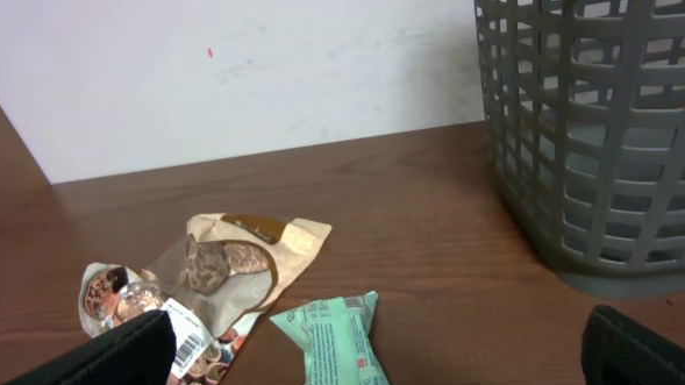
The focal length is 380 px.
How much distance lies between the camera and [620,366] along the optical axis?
0.197 ft

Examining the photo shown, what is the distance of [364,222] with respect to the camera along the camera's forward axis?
42.1cm

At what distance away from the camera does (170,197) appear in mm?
555

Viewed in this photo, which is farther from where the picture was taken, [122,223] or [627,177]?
[122,223]

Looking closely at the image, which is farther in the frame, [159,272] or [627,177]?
[159,272]

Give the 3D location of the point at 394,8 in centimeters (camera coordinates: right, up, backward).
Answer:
(7.3, 25.6, -52.8)

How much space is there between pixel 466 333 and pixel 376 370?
0.09 metres

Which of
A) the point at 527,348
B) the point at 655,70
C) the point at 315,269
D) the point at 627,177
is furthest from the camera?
the point at 315,269

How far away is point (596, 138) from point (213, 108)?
0.53 m

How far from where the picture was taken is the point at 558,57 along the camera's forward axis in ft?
0.70

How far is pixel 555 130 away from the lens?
0.24 meters

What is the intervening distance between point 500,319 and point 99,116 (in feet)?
2.12

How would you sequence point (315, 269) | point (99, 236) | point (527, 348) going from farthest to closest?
point (99, 236), point (315, 269), point (527, 348)

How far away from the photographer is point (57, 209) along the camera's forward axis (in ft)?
1.90

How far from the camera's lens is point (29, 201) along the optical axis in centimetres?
62.7

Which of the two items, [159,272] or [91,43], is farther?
[91,43]

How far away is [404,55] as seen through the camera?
1.833 ft

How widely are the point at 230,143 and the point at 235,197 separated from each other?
0.483 feet

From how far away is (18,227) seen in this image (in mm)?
552

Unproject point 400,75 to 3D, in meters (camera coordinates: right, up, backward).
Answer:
(0.088, 0.178, -0.573)

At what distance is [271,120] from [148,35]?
0.685 ft

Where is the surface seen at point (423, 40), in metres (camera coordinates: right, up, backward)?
(0.118, 0.221, -0.548)

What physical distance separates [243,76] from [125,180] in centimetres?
27.0
